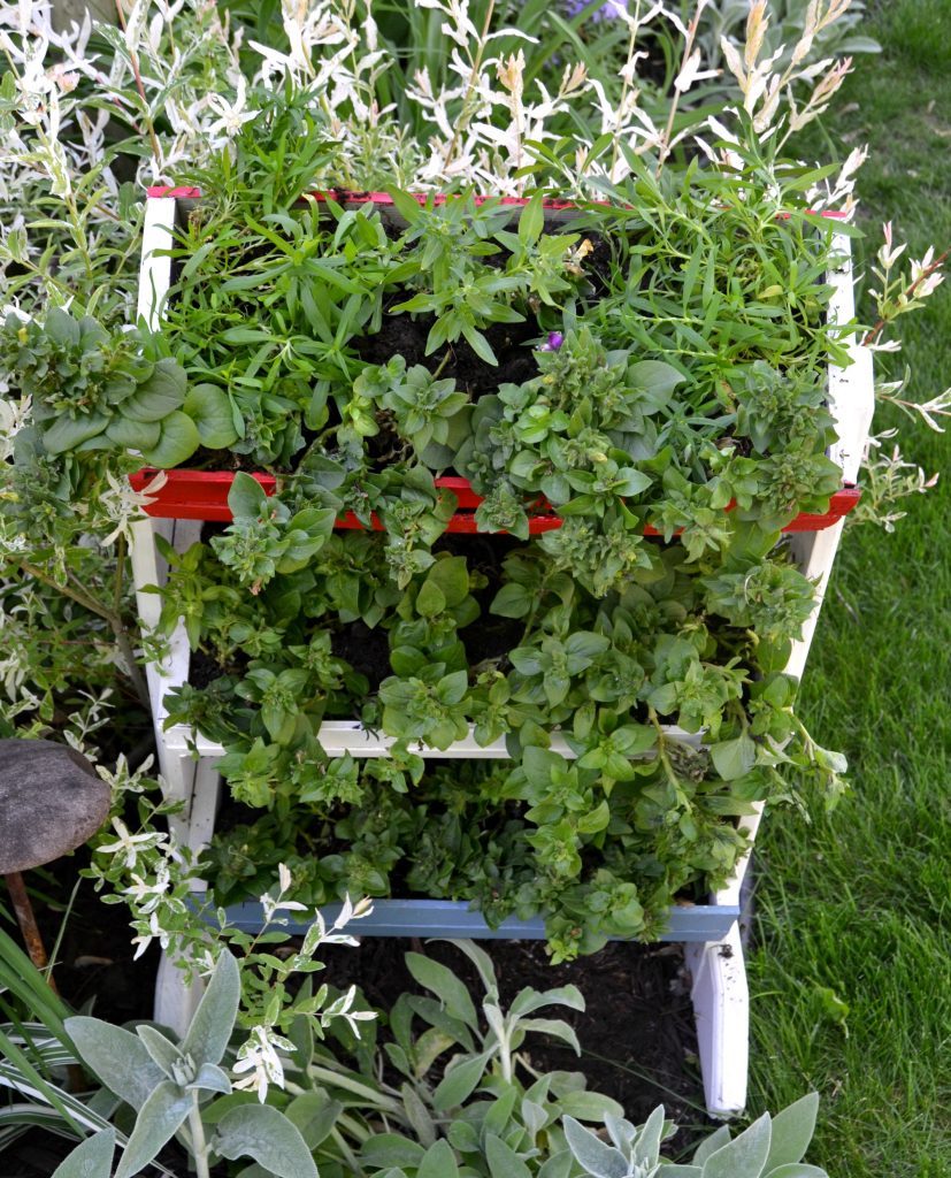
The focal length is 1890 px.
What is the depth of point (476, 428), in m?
1.693
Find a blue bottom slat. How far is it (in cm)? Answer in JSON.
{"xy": [477, 925], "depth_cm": 207.3}
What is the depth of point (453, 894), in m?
2.066
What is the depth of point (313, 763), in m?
1.854
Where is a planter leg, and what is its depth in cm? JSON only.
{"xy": [721, 1022], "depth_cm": 210.9}
